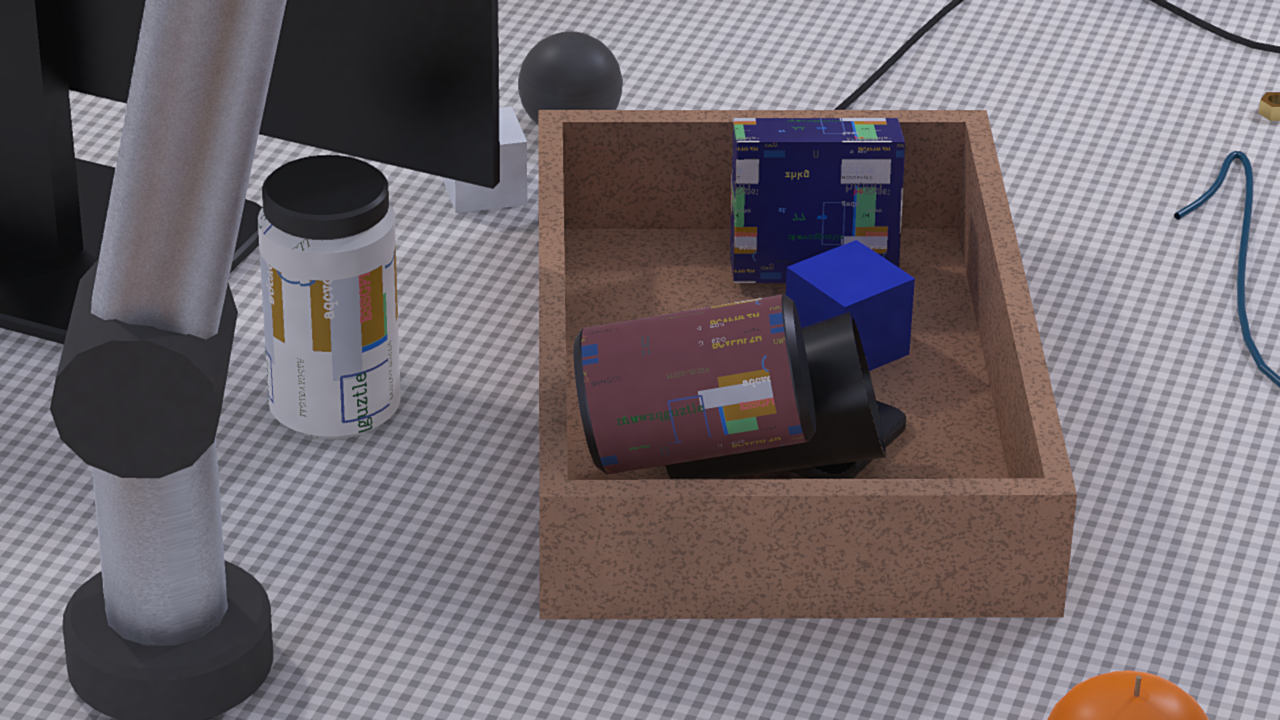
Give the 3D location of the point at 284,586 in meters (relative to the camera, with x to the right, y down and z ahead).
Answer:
(-0.178, 0.113, 1.637)

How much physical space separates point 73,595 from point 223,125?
299 millimetres

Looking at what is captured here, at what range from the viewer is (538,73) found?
198.2cm

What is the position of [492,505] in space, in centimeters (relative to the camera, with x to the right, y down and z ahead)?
(-7.6, 7.5, 169.7)

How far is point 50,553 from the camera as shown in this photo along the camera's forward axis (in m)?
1.66

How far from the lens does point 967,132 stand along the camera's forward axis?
6.173ft

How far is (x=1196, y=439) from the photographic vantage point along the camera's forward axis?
175.7 centimetres

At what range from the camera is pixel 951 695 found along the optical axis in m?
1.57

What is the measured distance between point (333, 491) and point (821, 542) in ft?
0.89

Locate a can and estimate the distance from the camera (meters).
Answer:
[694,384], 1.592 meters

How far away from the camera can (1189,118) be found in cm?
205.0

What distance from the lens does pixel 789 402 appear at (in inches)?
62.61

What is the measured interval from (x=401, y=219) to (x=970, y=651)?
0.50 m

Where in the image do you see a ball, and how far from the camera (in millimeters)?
(569,75), 1976 millimeters

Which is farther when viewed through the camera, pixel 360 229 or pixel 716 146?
pixel 716 146

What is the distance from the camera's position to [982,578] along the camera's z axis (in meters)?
1.61

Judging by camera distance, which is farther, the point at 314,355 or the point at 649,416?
the point at 314,355

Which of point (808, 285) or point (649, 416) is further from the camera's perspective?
point (808, 285)

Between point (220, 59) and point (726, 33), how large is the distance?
2.639 ft
